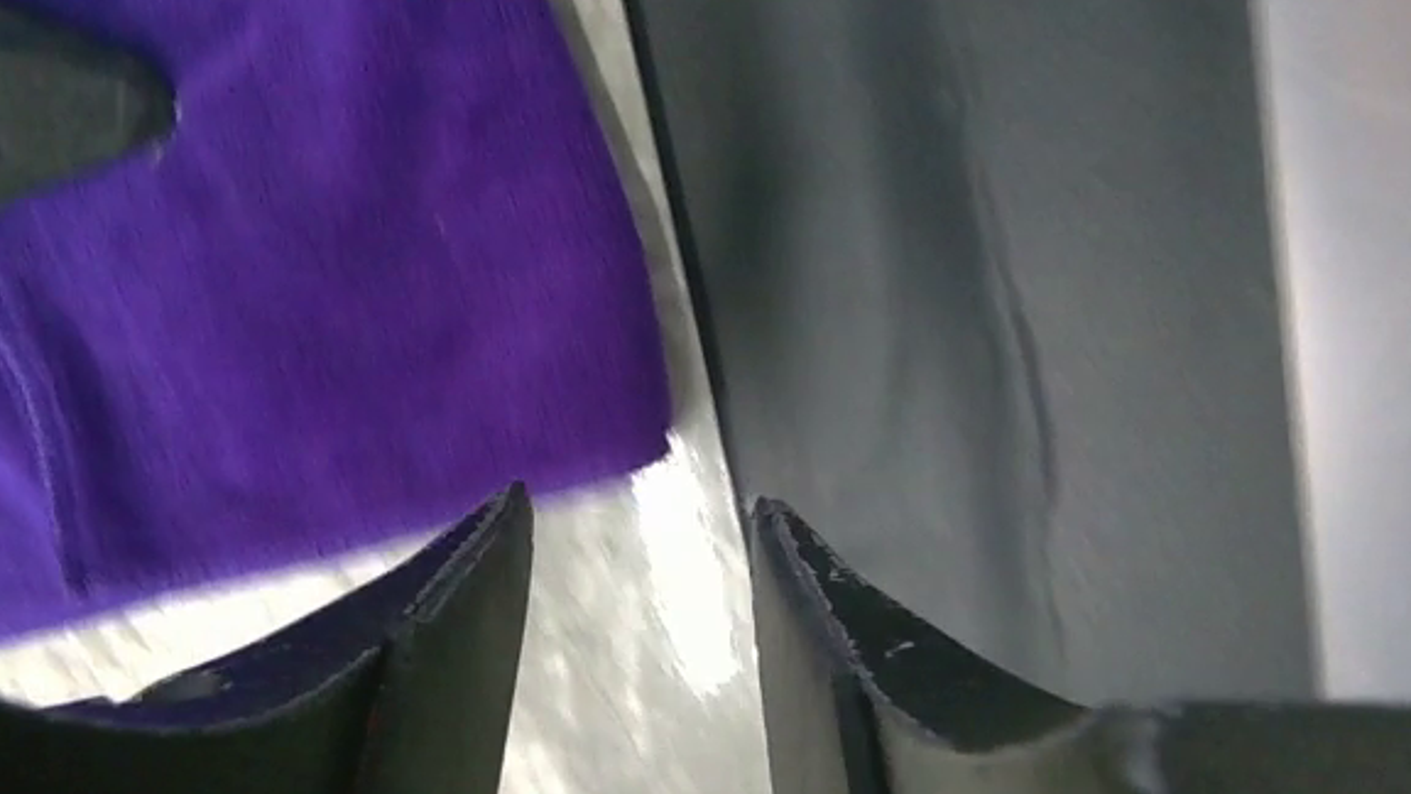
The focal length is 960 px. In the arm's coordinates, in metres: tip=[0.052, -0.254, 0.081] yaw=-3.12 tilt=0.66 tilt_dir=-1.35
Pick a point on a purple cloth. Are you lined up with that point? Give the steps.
Purple cloth: at (275, 344)
Where the gripper would land, going straight down: (702, 405)
Error right in the picture ≈ -0.097 m
Error up in the picture ≈ 0.013 m
Picture right, in the arm's axes = (cos(yaw), sin(yaw)) = (cos(-3.12), sin(-3.12)) = (-1.000, -0.022)
Picture up, in the arm's axes = (-sin(yaw), cos(yaw)) = (0.022, -1.000)
Move = error right × picture right + error up × picture up = -0.097 × (-1.000, -0.022) + 0.013 × (0.022, -1.000) = (0.097, -0.011) m
New position = tip + move = (0.052, -0.254) + (0.097, -0.011) = (0.149, -0.265) m
Distance to move = √(0.097² + (-0.011)²) = 0.098 m
Lined up (within 0.02 m)? 0.098 ≥ 0.02, so no
